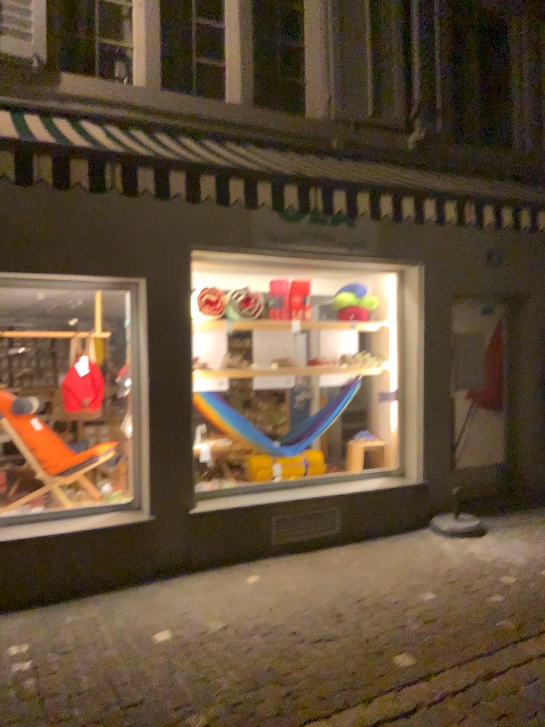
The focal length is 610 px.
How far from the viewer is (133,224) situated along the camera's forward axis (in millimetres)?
4449

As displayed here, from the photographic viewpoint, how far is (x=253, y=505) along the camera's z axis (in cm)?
482

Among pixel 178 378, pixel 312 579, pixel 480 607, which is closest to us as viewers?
pixel 480 607

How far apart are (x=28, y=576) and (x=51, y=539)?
27cm

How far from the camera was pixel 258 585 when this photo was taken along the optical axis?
14.1 feet

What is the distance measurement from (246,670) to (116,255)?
2.85 m

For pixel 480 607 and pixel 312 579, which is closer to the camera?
pixel 480 607

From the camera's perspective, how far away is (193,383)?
4.62 m

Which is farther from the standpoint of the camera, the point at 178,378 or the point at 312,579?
the point at 178,378

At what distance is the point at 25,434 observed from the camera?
442 cm

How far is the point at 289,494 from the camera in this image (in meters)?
4.97

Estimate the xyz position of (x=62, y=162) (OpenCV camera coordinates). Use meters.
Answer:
(-1.03, -0.95, 3.00)

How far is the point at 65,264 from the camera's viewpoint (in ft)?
14.0

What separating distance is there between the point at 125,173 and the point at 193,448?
2.25 metres

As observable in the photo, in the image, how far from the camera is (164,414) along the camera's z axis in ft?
15.5

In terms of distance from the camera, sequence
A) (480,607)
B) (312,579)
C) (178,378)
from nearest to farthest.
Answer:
(480,607), (312,579), (178,378)

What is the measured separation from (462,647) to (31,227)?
12.3 feet

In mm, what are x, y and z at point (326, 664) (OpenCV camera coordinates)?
(297, 1662, 3287)

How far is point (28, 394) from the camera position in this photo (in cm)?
445

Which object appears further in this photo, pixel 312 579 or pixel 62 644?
pixel 312 579

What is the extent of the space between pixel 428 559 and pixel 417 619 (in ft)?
2.81

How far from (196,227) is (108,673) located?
119 inches

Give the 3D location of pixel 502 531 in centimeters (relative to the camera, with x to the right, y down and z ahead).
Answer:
(187, 142, 495)
